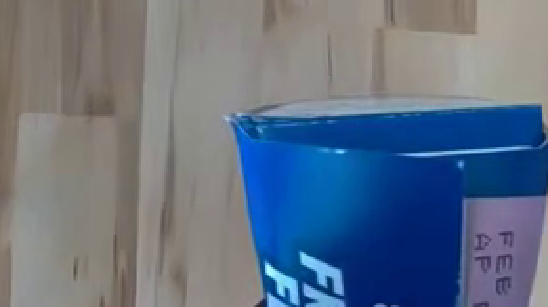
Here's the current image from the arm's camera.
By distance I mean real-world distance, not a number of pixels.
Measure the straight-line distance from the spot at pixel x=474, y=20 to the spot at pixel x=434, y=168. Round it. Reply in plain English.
approx 21 cm
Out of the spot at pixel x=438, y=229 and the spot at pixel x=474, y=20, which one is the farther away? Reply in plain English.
The spot at pixel x=474, y=20, I'd say.
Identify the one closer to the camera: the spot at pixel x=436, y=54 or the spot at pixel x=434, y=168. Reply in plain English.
It looks like the spot at pixel x=434, y=168 is nearer.
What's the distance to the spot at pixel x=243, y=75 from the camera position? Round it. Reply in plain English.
It's about 25 cm away.
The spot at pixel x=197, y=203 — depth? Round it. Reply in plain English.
Roughly 24 cm.
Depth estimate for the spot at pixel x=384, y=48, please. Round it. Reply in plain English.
The camera is 25 cm from the spot at pixel x=384, y=48.
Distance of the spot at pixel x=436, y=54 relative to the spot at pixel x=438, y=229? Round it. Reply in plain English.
Roughly 20 cm.
